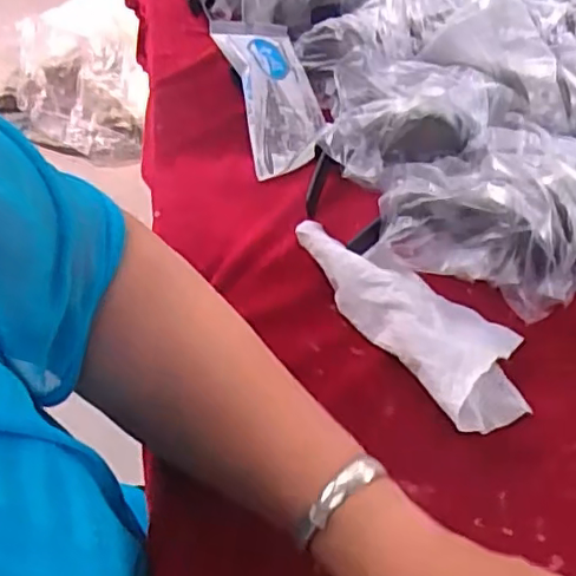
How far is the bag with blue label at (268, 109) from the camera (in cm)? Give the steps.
Endpoints: (233, 21), (283, 175)
True size ~ 14.2 cm
Size in pixels = sqrt((283 - 233)**2 + (175 - 21)**2) = 162 px
Focal length ~ 690 px
Distance = focal length * true size / size in pixels = 690 * 14.2 / 162 = 60.5 cm
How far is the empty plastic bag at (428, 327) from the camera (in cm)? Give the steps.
Endpoints: (306, 220), (512, 423)
True size ~ 18.8 cm
Size in pixels = sqrt((512 - 306)**2 + (423 - 220)**2) = 289 px
Distance = focal length * true size / size in pixels = 690 * 18.8 / 289 = 44.9 cm
